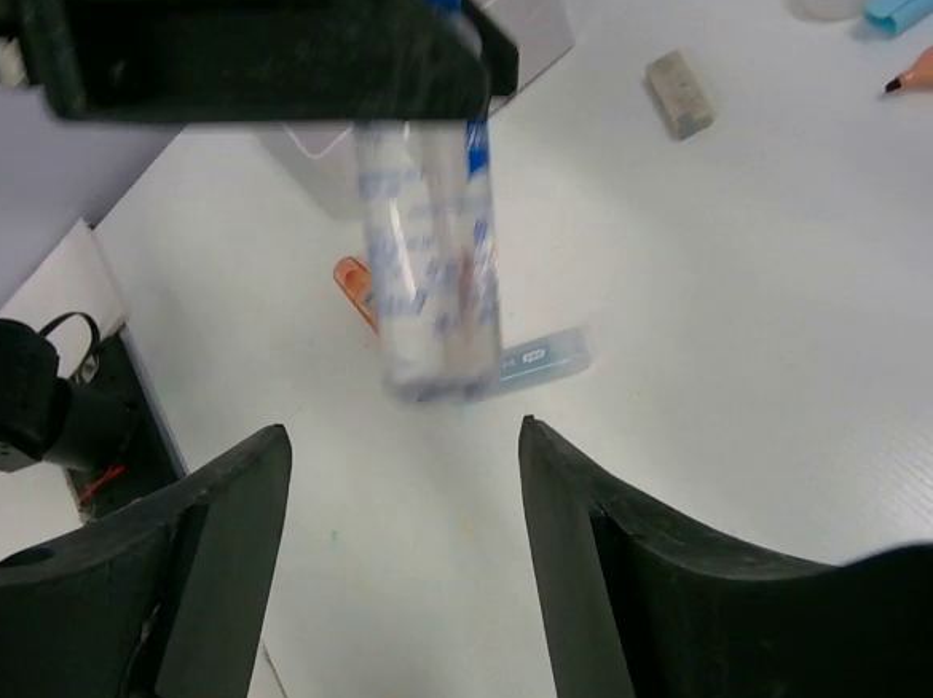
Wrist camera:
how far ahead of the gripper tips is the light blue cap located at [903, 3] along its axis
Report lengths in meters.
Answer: Roughly 0.246 meters ahead of the tips.
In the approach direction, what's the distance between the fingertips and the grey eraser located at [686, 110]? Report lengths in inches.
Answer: The grey eraser located at [686, 110] is 9.7 inches ahead.
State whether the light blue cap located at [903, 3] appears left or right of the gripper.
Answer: Right, I think.
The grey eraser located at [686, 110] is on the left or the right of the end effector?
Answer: Should be right.
